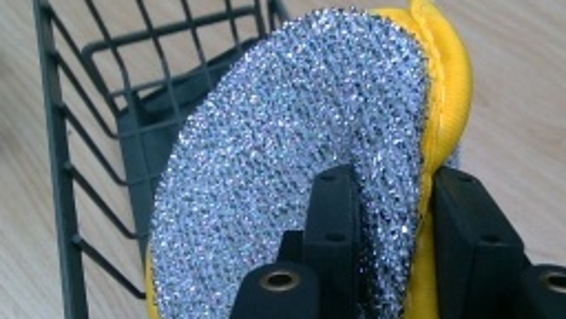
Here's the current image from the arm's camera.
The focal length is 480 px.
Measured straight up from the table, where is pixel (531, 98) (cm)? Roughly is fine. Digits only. 0
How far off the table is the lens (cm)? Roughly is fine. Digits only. 23
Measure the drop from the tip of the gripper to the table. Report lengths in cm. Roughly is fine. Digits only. 13
